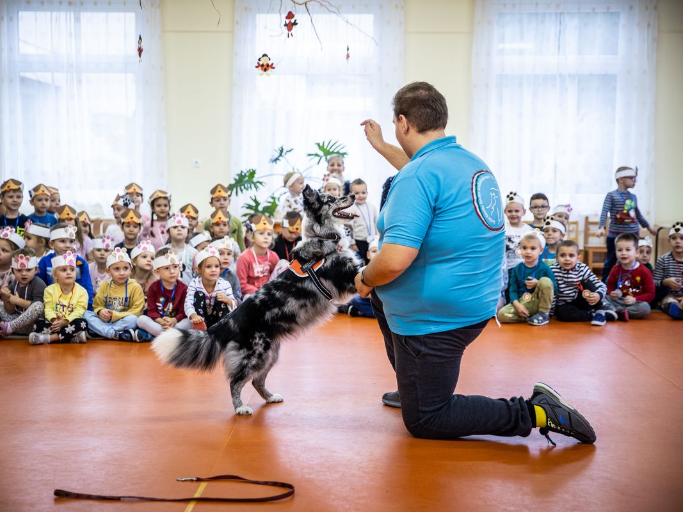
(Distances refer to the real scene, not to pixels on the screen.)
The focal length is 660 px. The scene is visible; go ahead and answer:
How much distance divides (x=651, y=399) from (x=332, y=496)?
7.11 ft

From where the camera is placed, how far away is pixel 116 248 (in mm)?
5777

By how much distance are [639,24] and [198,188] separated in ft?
22.8

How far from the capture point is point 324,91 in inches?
394

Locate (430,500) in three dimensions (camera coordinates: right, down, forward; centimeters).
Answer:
(33, 91, 248)

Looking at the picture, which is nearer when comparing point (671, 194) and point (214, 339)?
point (214, 339)

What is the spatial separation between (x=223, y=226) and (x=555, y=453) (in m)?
4.98

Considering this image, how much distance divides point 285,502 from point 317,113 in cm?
819

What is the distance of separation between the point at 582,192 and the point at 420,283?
7.88m

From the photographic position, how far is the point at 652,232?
29.3 ft

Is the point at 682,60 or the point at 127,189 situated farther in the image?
the point at 682,60

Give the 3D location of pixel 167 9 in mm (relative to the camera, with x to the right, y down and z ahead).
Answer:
(-2620, -3704, 9912)

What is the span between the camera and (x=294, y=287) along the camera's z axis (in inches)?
143

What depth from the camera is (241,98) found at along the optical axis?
32.8 feet

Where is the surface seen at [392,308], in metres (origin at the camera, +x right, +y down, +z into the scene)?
(0.23, 0.24, 3.01)

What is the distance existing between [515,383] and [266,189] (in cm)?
660

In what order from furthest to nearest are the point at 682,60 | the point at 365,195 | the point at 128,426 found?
the point at 682,60, the point at 365,195, the point at 128,426

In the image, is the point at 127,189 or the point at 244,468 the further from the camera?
the point at 127,189

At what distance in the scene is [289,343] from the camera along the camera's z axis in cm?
537

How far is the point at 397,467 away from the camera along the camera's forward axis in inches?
110

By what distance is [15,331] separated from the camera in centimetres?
547

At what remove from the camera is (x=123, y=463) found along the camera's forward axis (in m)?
2.83

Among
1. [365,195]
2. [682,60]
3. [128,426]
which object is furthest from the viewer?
[682,60]
